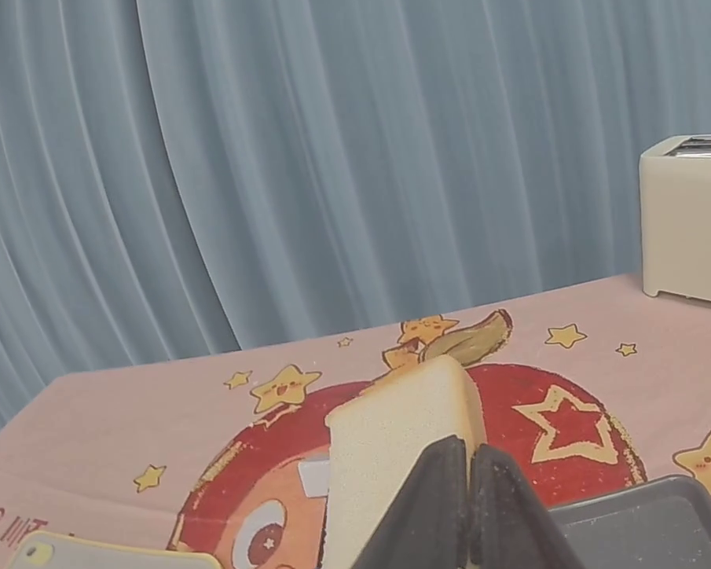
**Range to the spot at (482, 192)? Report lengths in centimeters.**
90.3 centimetres

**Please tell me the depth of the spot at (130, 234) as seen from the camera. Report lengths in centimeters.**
113.3 centimetres

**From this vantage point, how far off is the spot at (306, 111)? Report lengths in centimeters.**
91.1 centimetres

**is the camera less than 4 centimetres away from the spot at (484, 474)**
no

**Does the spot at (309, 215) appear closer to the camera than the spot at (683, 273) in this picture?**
no

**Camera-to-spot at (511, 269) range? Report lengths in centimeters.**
96.4 centimetres

